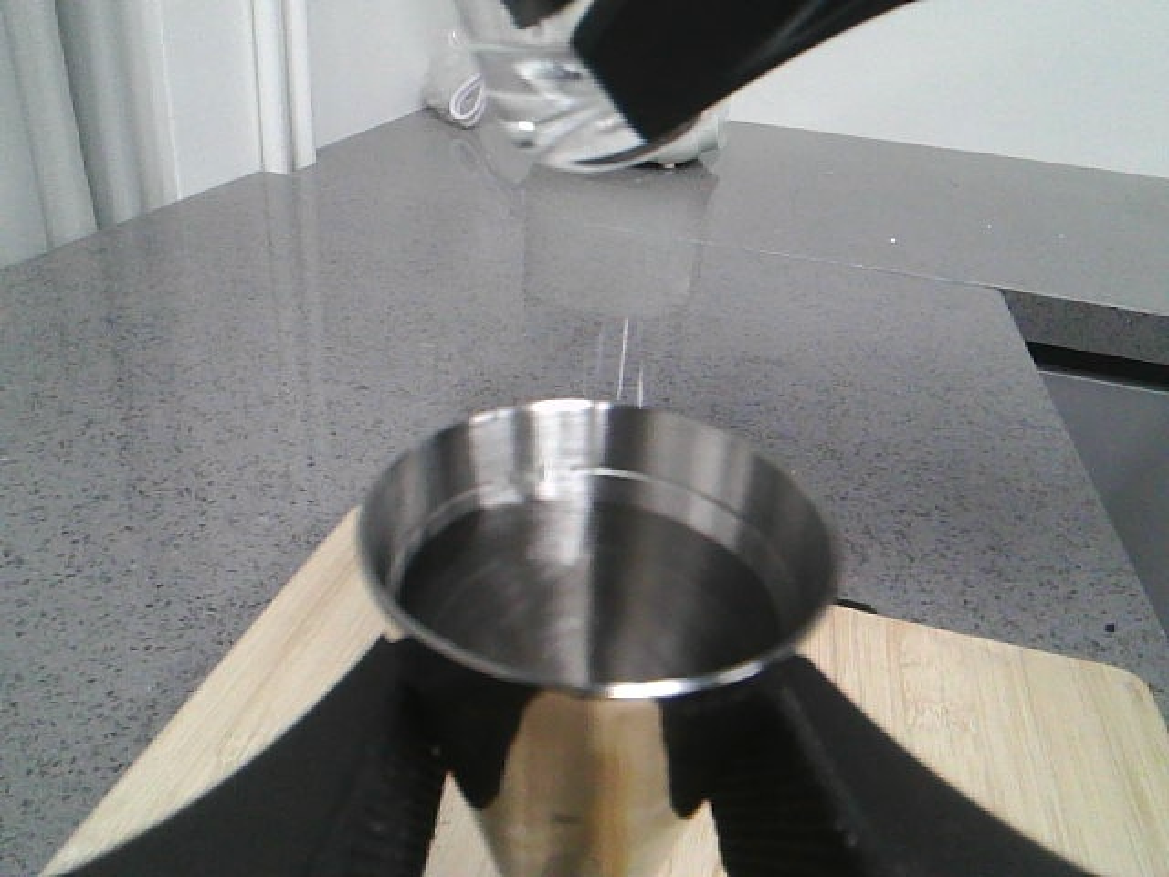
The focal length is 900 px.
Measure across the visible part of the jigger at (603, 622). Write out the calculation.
Real size ≈ 4.3 cm
Edge pixels: (421, 720), (818, 508)
Apparent size = √((818 - 421)² + (720 - 508)²) = 450 px
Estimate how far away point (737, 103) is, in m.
1.255
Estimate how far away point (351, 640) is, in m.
0.275
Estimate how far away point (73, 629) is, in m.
0.294
